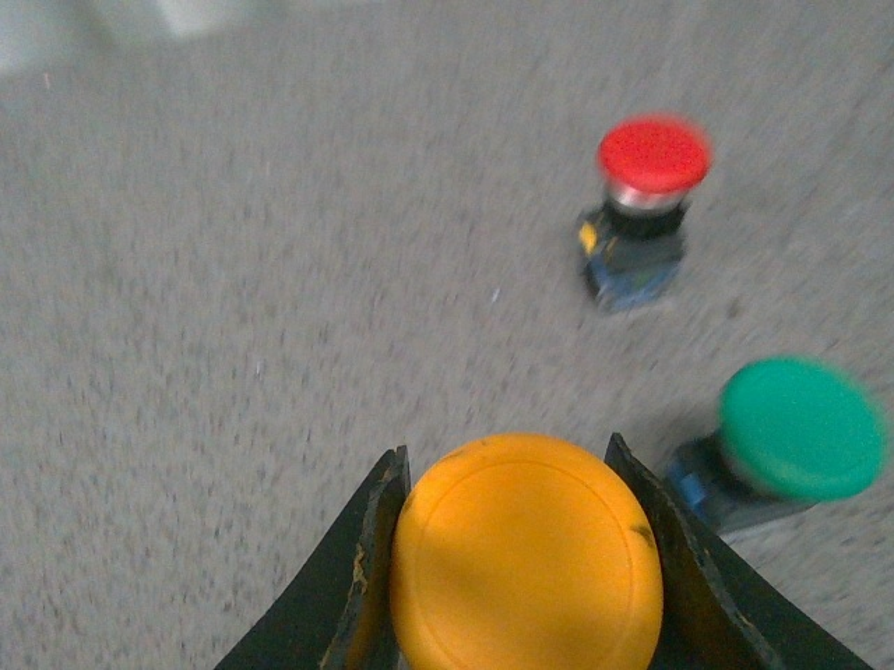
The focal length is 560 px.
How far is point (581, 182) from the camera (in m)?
0.293
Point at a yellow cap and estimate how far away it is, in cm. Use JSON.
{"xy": [525, 566], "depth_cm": 7.6}
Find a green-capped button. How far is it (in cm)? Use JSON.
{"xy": [802, 432], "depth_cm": 13.5}
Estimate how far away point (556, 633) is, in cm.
7.1
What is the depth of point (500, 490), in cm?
8.1
